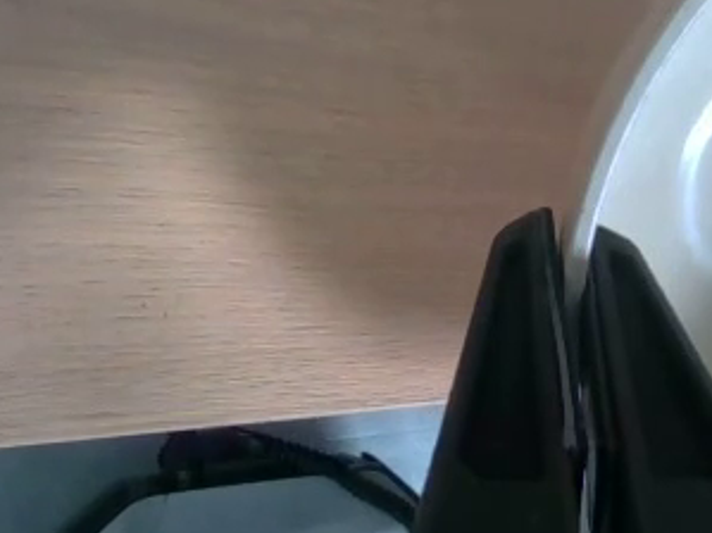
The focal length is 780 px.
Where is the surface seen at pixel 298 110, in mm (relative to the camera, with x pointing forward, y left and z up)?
(148, 10, 29)

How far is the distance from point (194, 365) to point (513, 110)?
0.084 metres

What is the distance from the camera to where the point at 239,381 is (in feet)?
0.476

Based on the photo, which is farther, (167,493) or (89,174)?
(167,493)

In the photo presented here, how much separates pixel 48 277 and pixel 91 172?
0.018 m

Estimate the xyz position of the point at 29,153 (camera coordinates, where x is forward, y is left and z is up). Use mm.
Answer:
(131, 49, 17)

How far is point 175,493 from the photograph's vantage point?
0.738m

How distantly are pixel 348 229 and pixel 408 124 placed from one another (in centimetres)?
2.5

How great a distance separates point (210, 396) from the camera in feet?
0.470

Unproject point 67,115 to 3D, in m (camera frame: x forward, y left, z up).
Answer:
(0.133, 0.044, 0.024)

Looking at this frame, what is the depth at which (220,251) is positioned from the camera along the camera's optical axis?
143mm

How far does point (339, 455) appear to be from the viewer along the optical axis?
0.827m

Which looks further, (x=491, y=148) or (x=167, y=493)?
(x=167, y=493)

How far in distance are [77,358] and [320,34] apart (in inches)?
2.79

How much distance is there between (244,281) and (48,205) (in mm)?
33

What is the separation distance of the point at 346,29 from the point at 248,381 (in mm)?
68

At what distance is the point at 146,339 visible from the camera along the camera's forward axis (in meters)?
0.139

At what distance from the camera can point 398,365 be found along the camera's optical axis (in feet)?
0.519

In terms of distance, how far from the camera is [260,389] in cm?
14.7

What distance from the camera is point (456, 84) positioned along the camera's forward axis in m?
0.162
